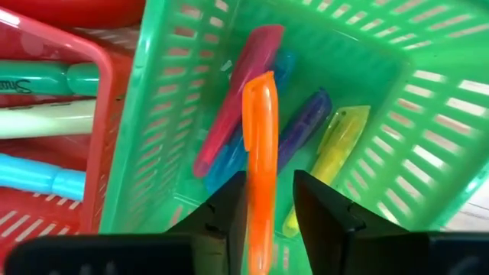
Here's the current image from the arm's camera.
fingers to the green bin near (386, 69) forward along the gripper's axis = 2.4 centimetres
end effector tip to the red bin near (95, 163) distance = 7.0 centimetres
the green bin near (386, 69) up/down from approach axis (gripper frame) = Up 4.5 centimetres
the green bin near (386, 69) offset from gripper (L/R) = Right 5.4 centimetres
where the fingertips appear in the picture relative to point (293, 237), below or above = Above
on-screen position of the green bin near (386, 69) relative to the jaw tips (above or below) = Above
